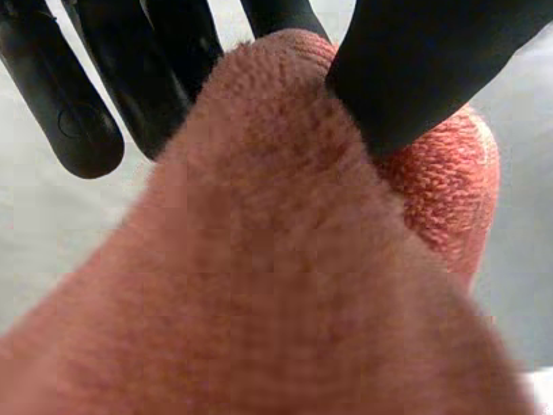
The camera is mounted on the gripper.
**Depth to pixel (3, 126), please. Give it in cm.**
60.6 centimetres

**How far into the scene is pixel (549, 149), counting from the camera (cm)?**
139.9 centimetres

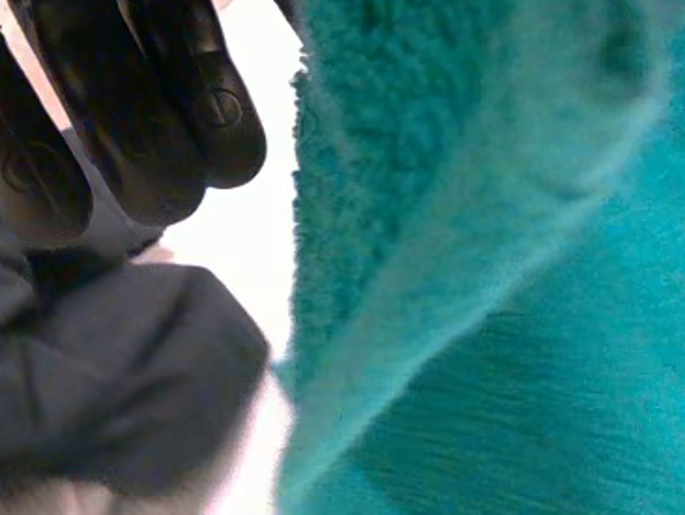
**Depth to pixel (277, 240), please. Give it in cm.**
38.6 centimetres

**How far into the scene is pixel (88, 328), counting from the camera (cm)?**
29.3 centimetres

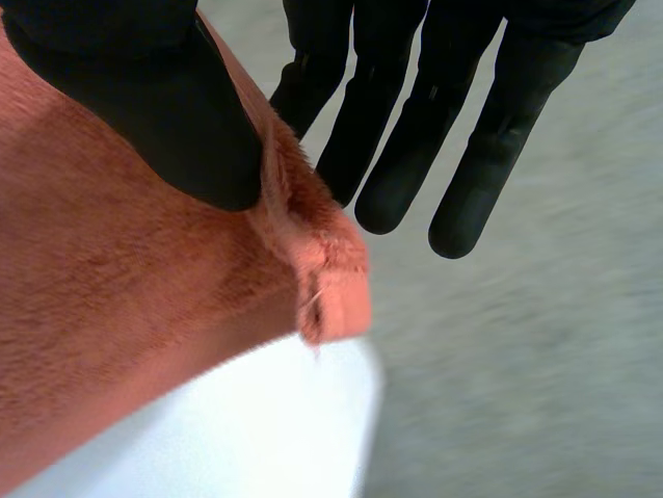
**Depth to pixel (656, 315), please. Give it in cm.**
55.6 centimetres

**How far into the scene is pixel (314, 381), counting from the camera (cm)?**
51.3 centimetres

